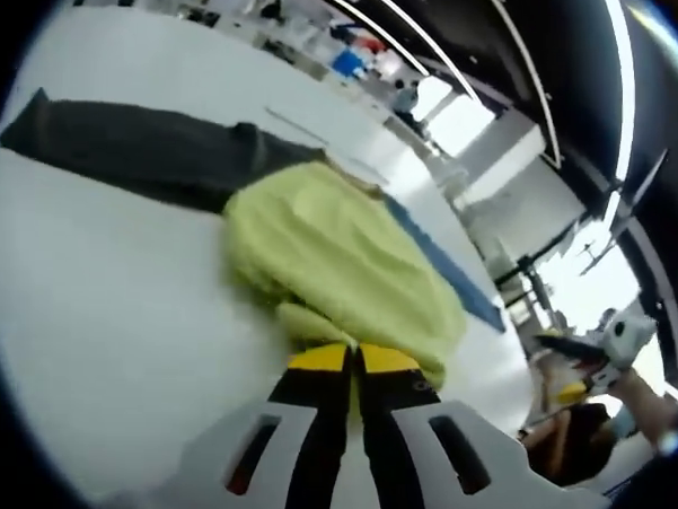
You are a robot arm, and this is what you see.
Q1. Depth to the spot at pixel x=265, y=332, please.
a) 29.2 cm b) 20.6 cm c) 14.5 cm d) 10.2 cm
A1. c) 14.5 cm

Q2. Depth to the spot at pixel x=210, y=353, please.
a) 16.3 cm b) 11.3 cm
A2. b) 11.3 cm

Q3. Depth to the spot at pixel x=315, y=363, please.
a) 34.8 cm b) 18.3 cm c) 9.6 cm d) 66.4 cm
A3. c) 9.6 cm

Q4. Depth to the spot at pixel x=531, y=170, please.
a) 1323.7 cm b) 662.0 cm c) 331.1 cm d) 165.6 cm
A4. c) 331.1 cm

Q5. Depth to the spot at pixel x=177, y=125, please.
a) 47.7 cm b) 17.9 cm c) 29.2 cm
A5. b) 17.9 cm

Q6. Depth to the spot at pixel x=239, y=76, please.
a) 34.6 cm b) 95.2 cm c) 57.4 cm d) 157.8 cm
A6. a) 34.6 cm

